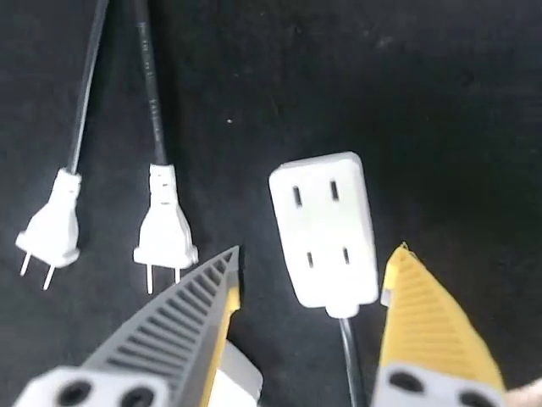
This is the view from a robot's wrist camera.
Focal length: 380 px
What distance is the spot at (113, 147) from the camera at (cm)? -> ~17.0 centimetres
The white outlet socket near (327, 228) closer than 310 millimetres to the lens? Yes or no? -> yes
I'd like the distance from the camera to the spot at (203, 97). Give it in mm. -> ~155 millimetres
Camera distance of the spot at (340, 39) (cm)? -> ~13.7 centimetres
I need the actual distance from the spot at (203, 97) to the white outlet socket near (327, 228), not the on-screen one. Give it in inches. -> ~2.8 inches
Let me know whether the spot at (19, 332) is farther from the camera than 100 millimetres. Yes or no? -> yes
